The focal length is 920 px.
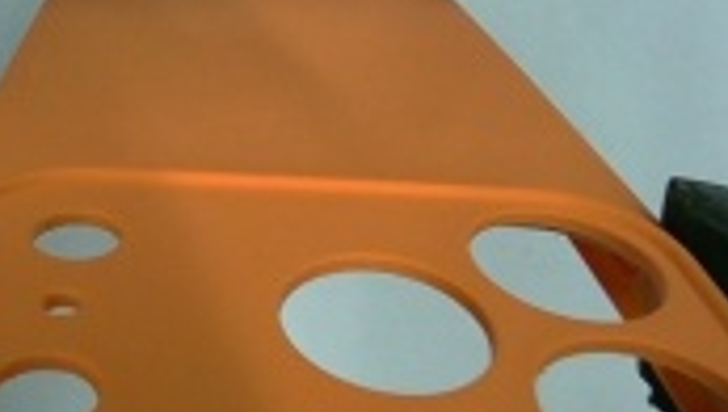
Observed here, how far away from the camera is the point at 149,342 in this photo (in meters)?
0.067

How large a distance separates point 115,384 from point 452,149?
0.047 m

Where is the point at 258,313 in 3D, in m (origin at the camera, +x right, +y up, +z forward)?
(-0.008, -0.008, 0.072)

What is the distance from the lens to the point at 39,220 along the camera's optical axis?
0.078 metres

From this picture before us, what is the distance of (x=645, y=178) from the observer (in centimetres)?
27.7

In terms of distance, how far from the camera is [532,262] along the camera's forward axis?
265 millimetres

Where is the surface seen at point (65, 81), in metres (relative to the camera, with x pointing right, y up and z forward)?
(-0.035, 0.015, 0.103)

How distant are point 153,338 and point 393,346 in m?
0.187

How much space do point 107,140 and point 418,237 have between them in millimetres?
33

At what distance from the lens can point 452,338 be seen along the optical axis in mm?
256

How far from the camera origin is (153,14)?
0.468 feet

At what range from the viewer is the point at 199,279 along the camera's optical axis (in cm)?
7.4

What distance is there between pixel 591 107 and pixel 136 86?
19.3 cm

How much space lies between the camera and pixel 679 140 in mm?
281

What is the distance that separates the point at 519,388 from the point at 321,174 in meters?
0.030

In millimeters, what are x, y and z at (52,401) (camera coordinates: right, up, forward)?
(-77, -49, 219)

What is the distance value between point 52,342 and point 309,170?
3.3 cm

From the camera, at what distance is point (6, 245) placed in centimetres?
7.4
